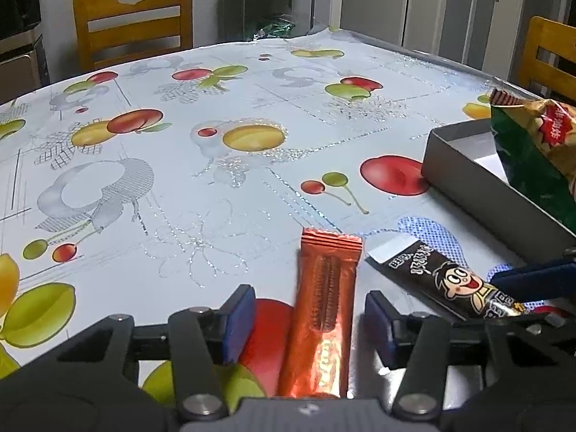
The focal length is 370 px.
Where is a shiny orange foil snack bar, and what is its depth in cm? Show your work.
Position in the image: (321, 326)
Edges: (293, 311), (352, 321)
Apparent size = sqrt((352 - 293)^2 + (321 - 311)^2) = 60 px
Real size: about 2.6 cm
Distance = focal length * real size / apparent size = 370 * 2.6 / 60 = 16.0 cm
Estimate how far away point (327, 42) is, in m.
0.631
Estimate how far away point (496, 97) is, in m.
0.194
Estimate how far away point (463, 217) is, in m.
0.234
